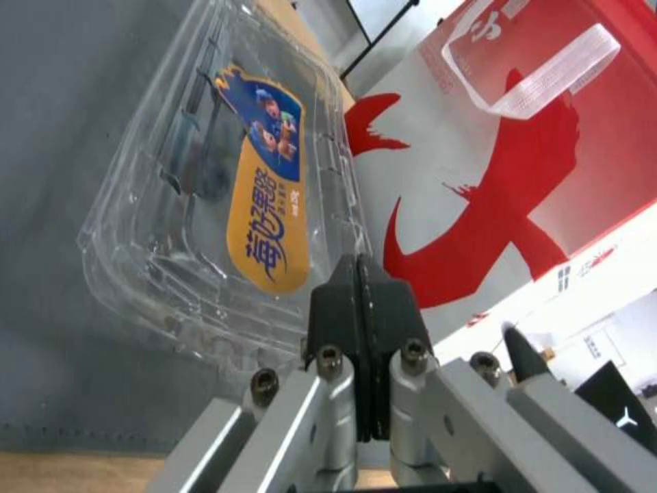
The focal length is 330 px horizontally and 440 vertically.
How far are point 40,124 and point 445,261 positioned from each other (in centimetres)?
30.9

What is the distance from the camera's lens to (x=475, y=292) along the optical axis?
1.015ft

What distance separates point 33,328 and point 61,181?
0.043 m

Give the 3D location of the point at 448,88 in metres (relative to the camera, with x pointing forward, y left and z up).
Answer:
(0.373, -0.135, 0.136)

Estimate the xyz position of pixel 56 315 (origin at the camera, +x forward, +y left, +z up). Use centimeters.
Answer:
(9.8, 8.1, -1.5)

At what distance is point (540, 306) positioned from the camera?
335 millimetres

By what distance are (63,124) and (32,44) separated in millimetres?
28

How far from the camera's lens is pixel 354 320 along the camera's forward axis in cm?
11.2

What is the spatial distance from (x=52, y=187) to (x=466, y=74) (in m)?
0.368

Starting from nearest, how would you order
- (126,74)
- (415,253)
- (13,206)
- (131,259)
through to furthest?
(13,206), (131,259), (126,74), (415,253)

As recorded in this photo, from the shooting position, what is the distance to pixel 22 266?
0.315ft

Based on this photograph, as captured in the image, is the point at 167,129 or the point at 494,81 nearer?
the point at 167,129

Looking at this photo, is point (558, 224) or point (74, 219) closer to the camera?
point (74, 219)

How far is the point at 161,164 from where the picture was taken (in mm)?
162

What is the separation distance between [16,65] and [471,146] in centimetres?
33.7

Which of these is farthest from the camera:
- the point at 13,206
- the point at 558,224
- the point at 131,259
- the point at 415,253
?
the point at 415,253

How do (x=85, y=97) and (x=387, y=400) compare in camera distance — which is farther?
(x=85, y=97)

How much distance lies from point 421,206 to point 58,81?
30.7cm

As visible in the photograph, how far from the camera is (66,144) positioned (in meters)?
0.122

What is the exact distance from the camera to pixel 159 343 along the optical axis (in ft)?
0.411

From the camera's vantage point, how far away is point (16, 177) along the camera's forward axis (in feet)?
0.341

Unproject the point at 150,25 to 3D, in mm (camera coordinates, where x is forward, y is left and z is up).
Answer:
(196, 106, 100)

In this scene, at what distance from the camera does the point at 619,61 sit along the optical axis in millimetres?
271
